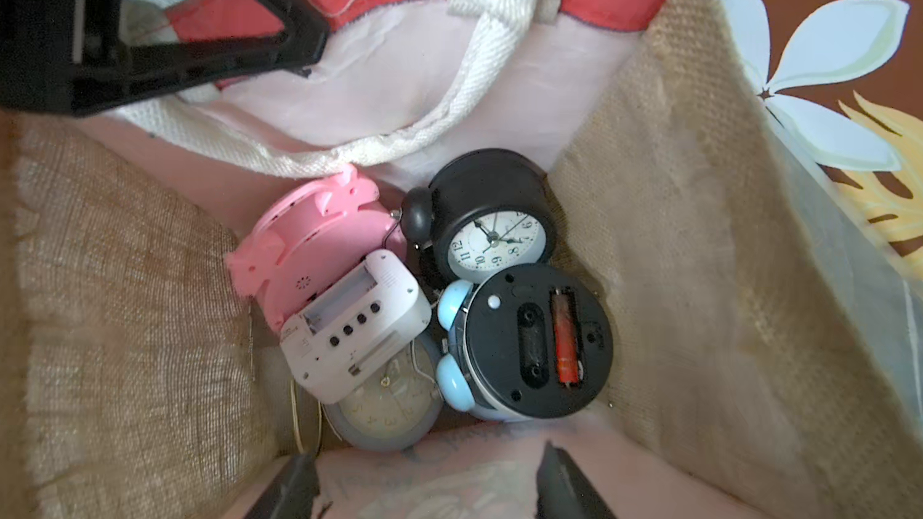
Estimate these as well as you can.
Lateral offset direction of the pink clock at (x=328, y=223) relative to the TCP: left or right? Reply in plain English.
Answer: To bring the tool in line with the pink clock at (x=328, y=223), nudge it left.
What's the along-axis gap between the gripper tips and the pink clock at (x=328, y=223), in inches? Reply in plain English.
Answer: The pink clock at (x=328, y=223) lies ahead of the gripper tips, along the gripper axis, by 6.2 inches.
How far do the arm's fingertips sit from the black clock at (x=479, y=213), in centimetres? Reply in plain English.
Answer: The distance from the fingertips to the black clock at (x=479, y=213) is 17.6 centimetres.
